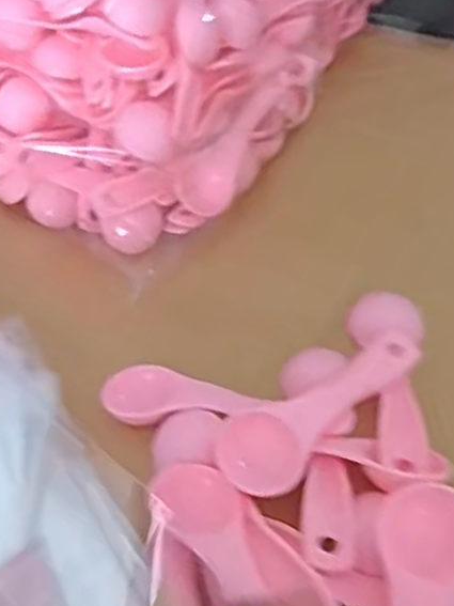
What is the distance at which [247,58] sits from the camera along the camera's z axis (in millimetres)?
428

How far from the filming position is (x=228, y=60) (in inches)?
16.15

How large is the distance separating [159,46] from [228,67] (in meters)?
0.05

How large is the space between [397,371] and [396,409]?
2.0 centimetres

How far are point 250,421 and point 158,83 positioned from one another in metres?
0.19

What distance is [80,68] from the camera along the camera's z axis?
1.312ft

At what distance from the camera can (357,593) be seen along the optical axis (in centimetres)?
28.4

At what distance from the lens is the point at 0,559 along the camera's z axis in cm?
28.3

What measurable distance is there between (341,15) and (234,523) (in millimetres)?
415

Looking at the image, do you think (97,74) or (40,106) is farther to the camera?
(40,106)

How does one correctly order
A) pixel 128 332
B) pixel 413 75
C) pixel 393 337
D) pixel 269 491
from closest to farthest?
pixel 269 491
pixel 393 337
pixel 128 332
pixel 413 75

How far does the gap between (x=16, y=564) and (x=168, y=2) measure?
0.931ft

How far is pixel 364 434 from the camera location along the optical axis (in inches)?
13.00

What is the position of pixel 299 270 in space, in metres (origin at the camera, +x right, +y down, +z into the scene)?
(0.040, -0.018, 0.417)

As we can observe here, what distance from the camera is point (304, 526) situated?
29.8cm

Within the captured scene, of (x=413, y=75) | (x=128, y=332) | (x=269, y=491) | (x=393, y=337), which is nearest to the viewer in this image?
(x=269, y=491)

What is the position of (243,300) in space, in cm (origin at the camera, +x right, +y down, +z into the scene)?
(0.8, -0.1, 40.9)

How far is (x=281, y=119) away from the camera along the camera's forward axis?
475 millimetres

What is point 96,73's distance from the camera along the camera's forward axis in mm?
394

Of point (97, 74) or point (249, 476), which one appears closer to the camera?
point (249, 476)

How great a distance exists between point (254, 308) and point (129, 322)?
6.8cm

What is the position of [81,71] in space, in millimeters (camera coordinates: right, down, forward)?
(-81, -129, 401)

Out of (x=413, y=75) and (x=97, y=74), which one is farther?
(x=413, y=75)
